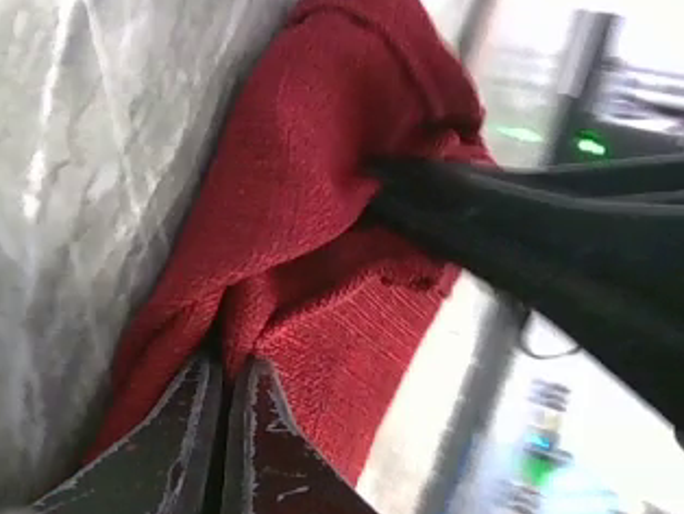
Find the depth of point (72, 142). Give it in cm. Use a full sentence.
Measured from the camera, point (72, 142) is 11 cm away.
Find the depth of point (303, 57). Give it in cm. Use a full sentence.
Measured from the camera, point (303, 57) is 14 cm away.
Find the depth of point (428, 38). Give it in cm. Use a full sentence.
Measured from the camera, point (428, 38) is 16 cm away.
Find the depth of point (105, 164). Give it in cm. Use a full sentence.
Measured from the camera, point (105, 164) is 12 cm away.
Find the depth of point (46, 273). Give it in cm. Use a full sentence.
Measured from the camera, point (46, 273) is 11 cm away.
